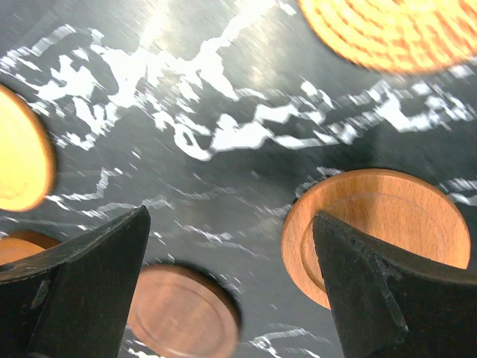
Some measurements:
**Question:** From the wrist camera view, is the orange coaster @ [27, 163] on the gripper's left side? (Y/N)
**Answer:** Y.

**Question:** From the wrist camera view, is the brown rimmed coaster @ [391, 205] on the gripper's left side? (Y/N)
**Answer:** N.

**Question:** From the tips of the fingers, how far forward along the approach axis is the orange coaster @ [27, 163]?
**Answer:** I'd say 4.5 cm.

